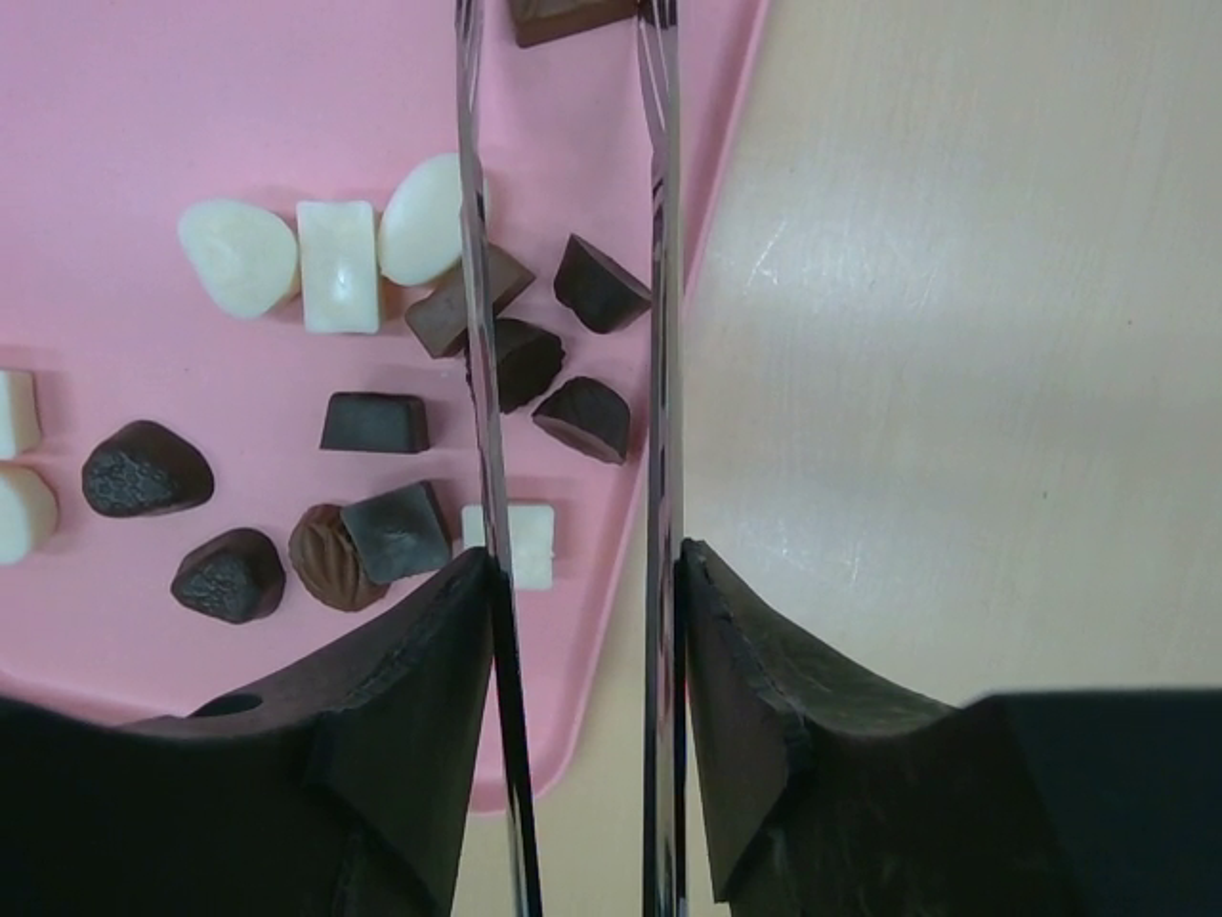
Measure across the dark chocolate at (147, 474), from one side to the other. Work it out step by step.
Real span ≈ 2.9 cm
Opposite edges: (147, 421), (147, 514)
Apparent span = 514 - 421 = 93 px
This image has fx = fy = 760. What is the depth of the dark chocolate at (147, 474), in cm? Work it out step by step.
Distance = focal length * real span / apparent span = 760 * 2.9 / 93 = 23.7 cm
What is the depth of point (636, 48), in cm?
21.3
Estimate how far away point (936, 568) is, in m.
0.247
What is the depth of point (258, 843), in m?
0.051
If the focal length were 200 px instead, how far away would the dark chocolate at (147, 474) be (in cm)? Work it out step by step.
Distance = focal length * real span / apparent span = 200 * 2.9 / 93 = 6.2 cm
